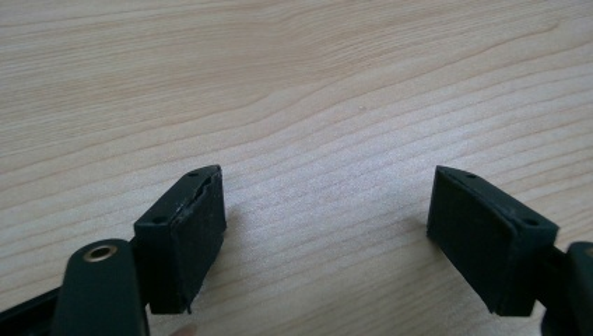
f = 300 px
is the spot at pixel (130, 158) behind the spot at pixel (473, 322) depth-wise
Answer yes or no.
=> yes
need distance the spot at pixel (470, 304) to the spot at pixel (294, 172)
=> 2.8in
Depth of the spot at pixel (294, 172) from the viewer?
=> 4.6in
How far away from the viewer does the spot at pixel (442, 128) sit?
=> 4.9in
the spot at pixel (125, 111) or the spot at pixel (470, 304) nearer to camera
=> the spot at pixel (470, 304)
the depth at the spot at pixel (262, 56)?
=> 5.8in
